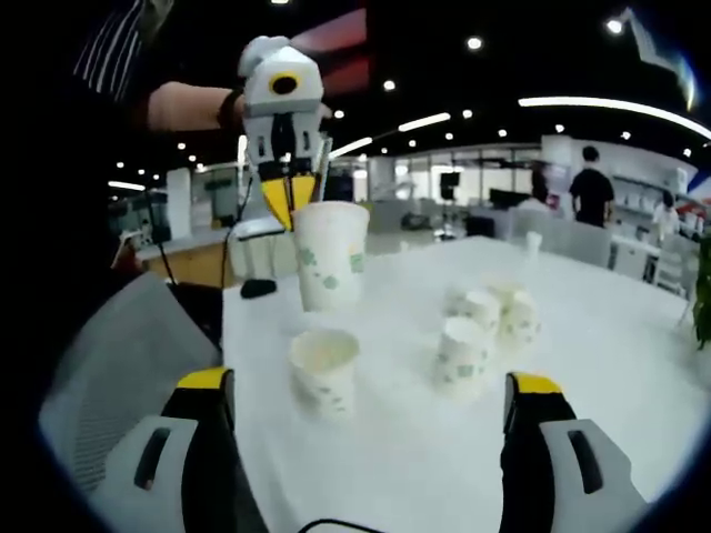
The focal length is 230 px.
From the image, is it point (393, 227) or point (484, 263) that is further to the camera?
point (393, 227)

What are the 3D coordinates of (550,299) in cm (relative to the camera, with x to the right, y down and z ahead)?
(43.9, 7.0, 44.1)

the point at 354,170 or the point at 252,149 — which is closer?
the point at 252,149

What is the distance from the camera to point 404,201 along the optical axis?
5065 mm

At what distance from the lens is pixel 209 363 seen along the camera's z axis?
0.914ft

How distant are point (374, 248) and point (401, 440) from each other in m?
4.103

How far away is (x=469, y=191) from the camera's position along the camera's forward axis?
497.9cm

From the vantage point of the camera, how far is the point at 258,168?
0.184 metres

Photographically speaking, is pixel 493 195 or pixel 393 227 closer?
pixel 493 195

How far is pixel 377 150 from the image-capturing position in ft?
18.217

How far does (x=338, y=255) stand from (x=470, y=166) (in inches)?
229.33

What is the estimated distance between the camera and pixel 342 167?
5491 mm

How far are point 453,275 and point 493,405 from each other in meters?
0.451

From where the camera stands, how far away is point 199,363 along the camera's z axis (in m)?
0.255

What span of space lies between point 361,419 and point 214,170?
20.509 ft

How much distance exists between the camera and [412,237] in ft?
16.135

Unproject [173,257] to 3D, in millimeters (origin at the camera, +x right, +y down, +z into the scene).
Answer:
(-1541, -105, 1400)
